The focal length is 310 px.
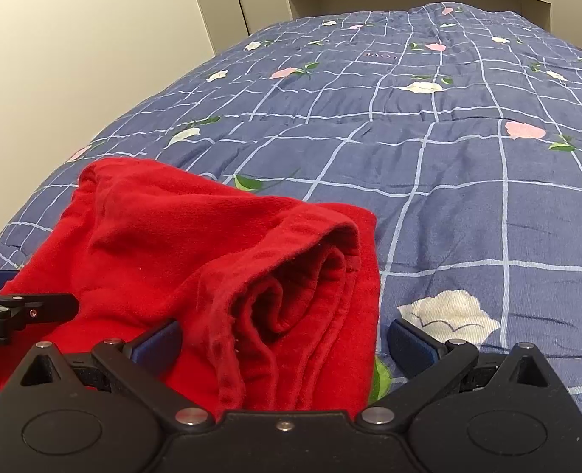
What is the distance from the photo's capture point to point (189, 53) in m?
1.504

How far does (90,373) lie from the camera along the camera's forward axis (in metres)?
0.072

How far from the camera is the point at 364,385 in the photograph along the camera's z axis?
0.109m

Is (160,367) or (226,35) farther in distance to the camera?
(226,35)

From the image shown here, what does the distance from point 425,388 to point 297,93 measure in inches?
14.55

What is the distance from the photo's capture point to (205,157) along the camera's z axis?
0.285m

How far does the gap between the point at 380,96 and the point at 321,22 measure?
0.704 meters

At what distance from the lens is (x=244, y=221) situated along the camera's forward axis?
133 millimetres

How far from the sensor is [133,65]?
1195 mm

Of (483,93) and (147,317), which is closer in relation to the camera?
(147,317)

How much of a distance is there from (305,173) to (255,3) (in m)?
1.688

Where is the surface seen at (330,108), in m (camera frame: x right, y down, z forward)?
(0.042, -0.138, 0.320)

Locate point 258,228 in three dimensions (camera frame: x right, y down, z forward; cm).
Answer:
(-1.4, -0.3, 13.2)

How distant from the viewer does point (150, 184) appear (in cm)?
17.6

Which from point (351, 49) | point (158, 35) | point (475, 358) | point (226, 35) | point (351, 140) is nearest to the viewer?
point (475, 358)

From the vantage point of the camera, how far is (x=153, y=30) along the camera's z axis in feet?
4.079

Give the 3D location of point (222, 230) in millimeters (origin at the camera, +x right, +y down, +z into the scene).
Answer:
(-29, -3, 134)

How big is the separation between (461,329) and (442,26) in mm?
785

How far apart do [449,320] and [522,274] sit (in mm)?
47

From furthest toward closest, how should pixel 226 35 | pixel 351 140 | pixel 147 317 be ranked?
pixel 226 35 → pixel 351 140 → pixel 147 317

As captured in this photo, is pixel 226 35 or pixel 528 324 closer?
pixel 528 324

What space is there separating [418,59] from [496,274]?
422 mm

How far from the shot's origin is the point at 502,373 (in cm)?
6.5
